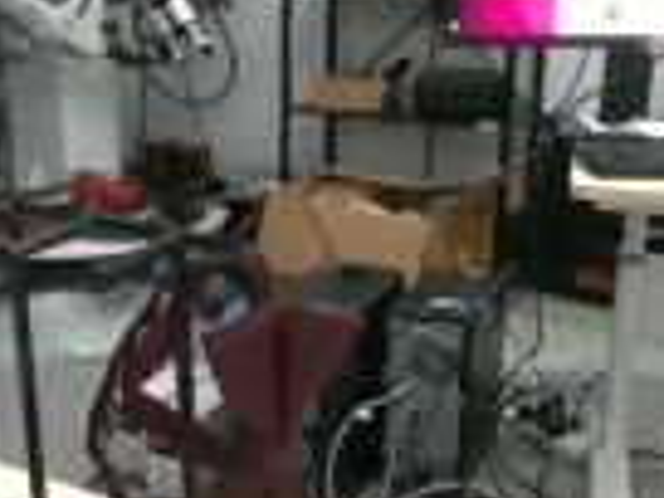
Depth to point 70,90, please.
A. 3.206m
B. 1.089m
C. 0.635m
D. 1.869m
A.

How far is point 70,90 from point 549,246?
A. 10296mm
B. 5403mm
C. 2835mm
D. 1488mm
D.

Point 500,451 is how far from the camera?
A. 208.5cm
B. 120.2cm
A.

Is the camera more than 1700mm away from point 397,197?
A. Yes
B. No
A.

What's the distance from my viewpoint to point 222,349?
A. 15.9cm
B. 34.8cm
B.

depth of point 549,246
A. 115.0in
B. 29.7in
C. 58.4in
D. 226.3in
A.

